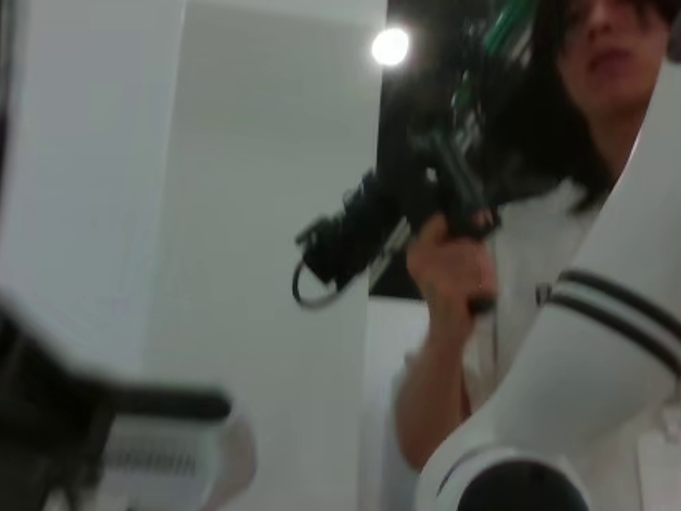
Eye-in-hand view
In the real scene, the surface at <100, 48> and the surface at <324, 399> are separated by one hundred one centimetres, point to point.
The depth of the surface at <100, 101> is eighty-nine centimetres.
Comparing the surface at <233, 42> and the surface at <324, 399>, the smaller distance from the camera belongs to the surface at <324, 399>.
